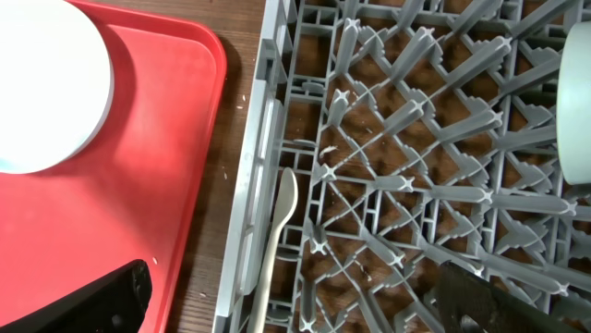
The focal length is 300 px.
[INFO] fingertips to the white scrap seen at (331, 148): 210 millimeters.
[INFO] fingertips to the white spoon seen at (286, 203): 175 millimeters.
